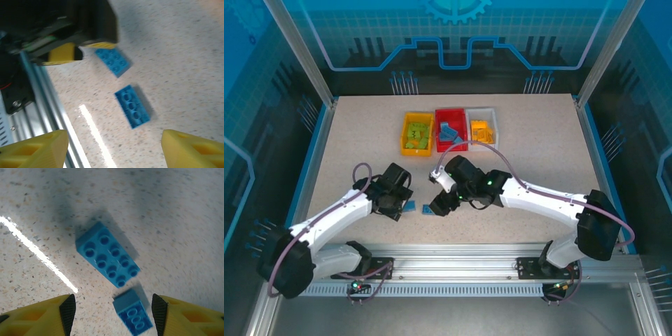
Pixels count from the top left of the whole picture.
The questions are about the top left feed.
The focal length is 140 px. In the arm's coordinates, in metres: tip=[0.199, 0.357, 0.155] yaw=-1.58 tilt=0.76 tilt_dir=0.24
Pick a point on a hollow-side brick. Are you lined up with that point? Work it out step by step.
Hollow-side brick: pixel (132, 105)
Going straight down, the gripper lands at: (133, 129)
Gap right in the image ≈ 0.001 m
Gap up in the image ≈ 0.036 m
Image right, in the arm's axes = (cos(yaw), sin(yaw)) = (cos(-1.58), sin(-1.58)) = (-0.009, -1.000)
Image up, in the arm's axes = (-sin(yaw), cos(yaw)) = (1.000, -0.009)
Move = gap right × image right + gap up × image up = 0.001 × (-0.009, -1.000) + 0.036 × (1.000, -0.009) = (0.036, -0.001) m
Target = tip + move = (0.199, 0.357) + (0.036, -0.001) = (0.235, 0.356) m
Distance to move = √(0.036² + (-0.001)²) = 0.036 m
Lined up (within 0.02 m)? 0.036 ≥ 0.02, so no
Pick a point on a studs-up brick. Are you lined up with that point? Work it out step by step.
Studs-up brick: pixel (112, 61)
Going straight down, the gripper lands at: (133, 129)
Gap right in the image ≈ -0.030 m
Gap up in the image ≈ 0.115 m
Image right, in the arm's axes = (cos(yaw), sin(yaw)) = (cos(-1.58), sin(-1.58)) = (-0.009, -1.000)
Image up, in the arm's axes = (-sin(yaw), cos(yaw)) = (1.000, -0.009)
Move = gap right × image right + gap up × image up = -0.030 × (-0.009, -1.000) + 0.115 × (1.000, -0.009) = (0.115, 0.029) m
Target = tip + move = (0.199, 0.357) + (0.115, 0.029) = (0.314, 0.386) m
Distance to move = √(0.115² + 0.029²) = 0.119 m
Lined up (within 0.02 m)? 0.119 ≥ 0.02, so no
